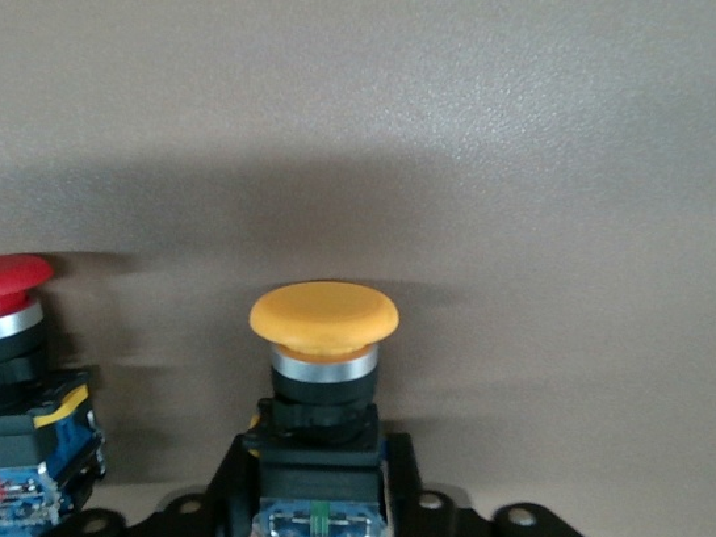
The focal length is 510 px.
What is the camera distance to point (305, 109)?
0.476 ft

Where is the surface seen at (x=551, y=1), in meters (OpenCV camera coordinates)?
(0.053, -0.073, 0.139)

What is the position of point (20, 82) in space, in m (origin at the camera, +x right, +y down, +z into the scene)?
(-0.096, -0.053, 0.143)

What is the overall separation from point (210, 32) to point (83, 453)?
132mm

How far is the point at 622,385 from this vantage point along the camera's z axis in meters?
0.16

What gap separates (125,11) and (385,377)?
0.13 meters

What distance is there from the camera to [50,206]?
0.15 m

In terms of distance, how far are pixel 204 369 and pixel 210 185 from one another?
58 millimetres

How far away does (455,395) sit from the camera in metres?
0.16

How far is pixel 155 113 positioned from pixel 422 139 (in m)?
0.08

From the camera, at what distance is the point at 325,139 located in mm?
147

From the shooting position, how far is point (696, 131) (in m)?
0.15

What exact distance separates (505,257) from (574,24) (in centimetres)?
6.7

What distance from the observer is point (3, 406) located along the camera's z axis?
14.0cm

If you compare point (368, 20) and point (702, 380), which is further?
point (702, 380)

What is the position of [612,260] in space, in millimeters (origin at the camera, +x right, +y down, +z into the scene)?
(77, -2, 154)

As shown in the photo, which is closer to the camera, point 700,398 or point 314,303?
point 314,303

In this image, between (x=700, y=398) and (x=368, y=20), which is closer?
(x=368, y=20)

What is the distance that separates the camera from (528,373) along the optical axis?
0.16 m

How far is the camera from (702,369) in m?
0.16

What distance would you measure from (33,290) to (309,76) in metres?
0.10
